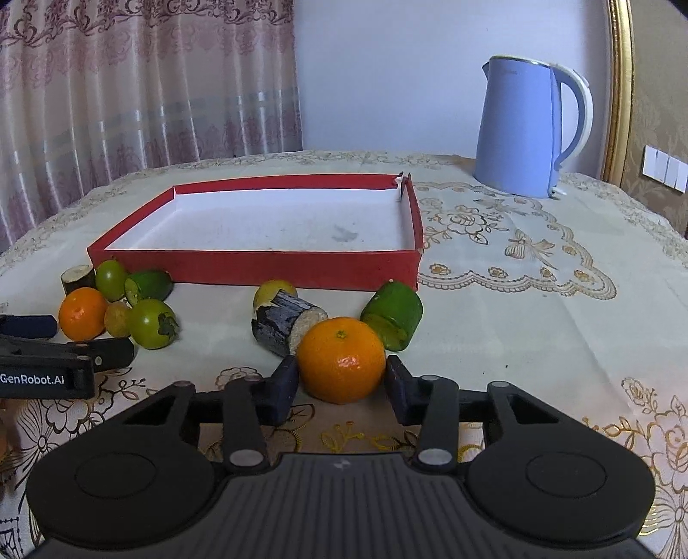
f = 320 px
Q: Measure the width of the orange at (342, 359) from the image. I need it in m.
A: 0.04 metres.
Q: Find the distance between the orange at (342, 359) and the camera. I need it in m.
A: 0.12 metres.
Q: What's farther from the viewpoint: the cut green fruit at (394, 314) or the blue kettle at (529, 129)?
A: The blue kettle.
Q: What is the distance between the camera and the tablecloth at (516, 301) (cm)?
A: 22 centimetres.
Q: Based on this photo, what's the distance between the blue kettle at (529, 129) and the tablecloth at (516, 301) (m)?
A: 0.34 metres.
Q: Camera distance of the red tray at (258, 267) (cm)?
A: 22 centimetres.
